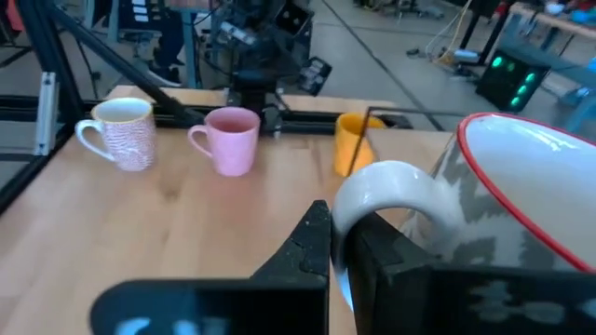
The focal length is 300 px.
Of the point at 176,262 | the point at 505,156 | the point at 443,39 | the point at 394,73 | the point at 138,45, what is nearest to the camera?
the point at 505,156

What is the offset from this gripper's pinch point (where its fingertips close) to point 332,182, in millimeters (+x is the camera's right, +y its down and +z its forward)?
(55, 9, 458)

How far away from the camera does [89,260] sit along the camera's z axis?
388 mm

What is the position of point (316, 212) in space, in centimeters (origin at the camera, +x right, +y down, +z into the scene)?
(0.6, 1.4, 9.6)

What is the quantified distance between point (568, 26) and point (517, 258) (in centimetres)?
362.1

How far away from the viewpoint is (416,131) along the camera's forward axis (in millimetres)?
451

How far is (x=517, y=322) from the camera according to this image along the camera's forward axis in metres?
0.037

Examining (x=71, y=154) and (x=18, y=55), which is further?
(x=18, y=55)

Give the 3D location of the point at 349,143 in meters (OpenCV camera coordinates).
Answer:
(0.091, -0.043, 0.532)

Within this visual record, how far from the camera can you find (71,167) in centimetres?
51.8

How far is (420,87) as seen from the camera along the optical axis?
3.092 metres

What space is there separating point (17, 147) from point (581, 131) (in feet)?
12.088

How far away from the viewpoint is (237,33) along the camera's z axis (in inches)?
16.10

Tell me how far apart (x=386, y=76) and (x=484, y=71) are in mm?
1160

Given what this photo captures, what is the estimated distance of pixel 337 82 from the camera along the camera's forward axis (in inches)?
115.81

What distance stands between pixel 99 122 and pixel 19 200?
0.541 ft

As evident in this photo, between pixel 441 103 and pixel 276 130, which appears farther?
pixel 441 103

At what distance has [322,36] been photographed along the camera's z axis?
4100 millimetres

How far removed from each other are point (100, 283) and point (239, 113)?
0.323 m

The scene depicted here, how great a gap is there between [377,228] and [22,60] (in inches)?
135.14

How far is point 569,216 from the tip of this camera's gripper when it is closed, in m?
0.094

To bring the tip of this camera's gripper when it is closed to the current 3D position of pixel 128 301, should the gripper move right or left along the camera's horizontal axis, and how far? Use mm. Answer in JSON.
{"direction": "left", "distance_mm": 31}

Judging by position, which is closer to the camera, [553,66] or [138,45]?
[138,45]

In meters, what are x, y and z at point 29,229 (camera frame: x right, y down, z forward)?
(-0.369, 0.084, 0.413)

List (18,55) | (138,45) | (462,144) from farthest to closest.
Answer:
(18,55) > (138,45) > (462,144)

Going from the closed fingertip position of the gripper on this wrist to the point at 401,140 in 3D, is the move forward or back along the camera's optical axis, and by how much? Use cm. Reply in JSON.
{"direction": "forward", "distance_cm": 31.8}

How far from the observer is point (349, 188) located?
9.2 cm
